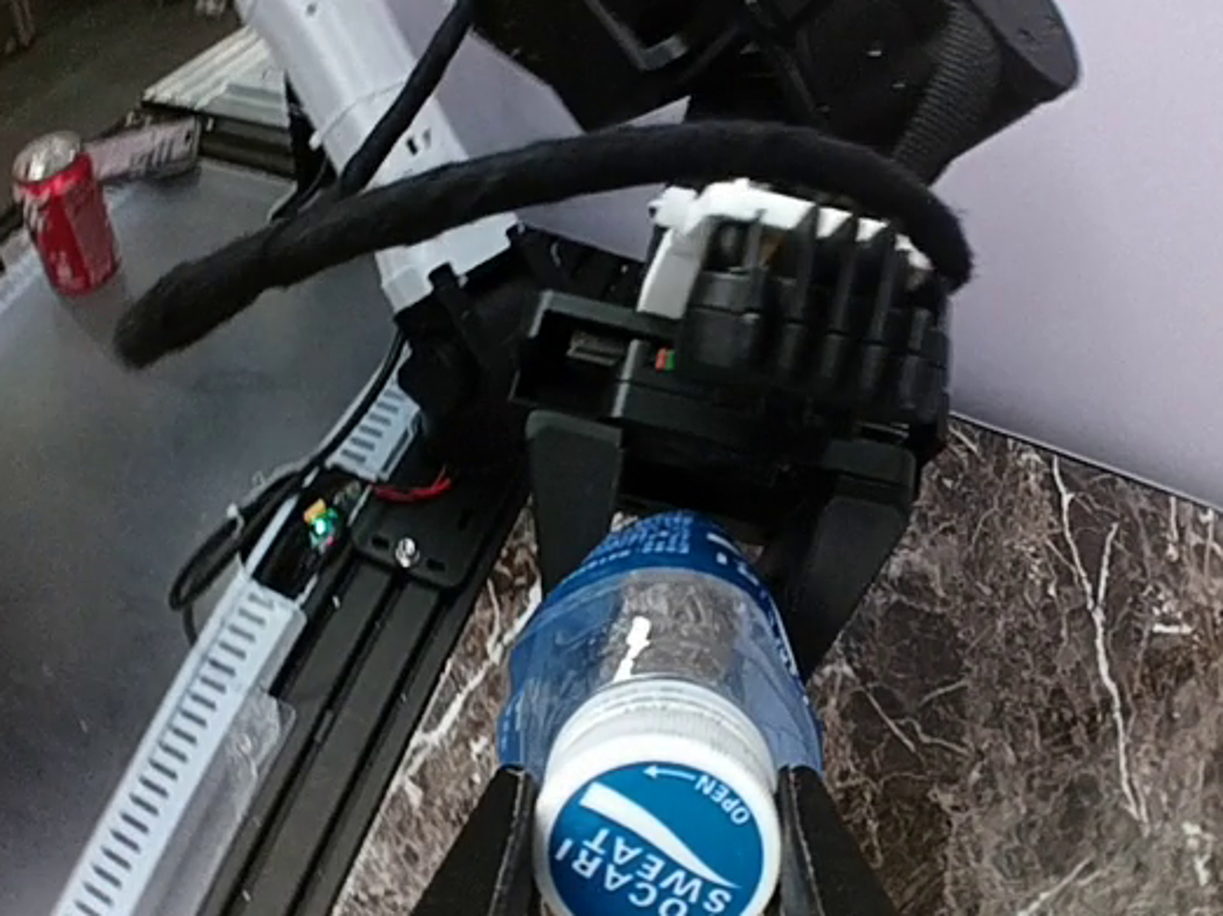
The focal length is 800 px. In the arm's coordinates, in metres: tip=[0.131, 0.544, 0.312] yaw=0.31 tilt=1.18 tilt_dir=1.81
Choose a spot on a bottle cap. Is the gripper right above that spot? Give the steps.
Bottle cap: at (657, 816)
Going straight down, the gripper lands at: (655, 805)
Error right in the image ~ -0.003 m
Error up in the image ~ -0.005 m
Image right, in the arm's axes = (cos(yaw), sin(yaw)) = (cos(0.31), sin(0.31)) = (0.952, 0.305)
Image up, in the arm's axes = (-sin(yaw), cos(yaw)) = (-0.305, 0.952)
Move = error right * image right + error up * image up = -0.003 * (0.952, 0.305) + (-0.005) * (-0.305, 0.952) = (-0.001, -0.006) m
Goal = tip + move = (0.131, 0.544) + (-0.001, -0.006) = (0.130, 0.538) m
Distance to move = sqrt((-0.001)**2 + (-0.006)**2) = 0.006 m
Lined up (within 0.02 m)? 0.006 < 0.02, so yes
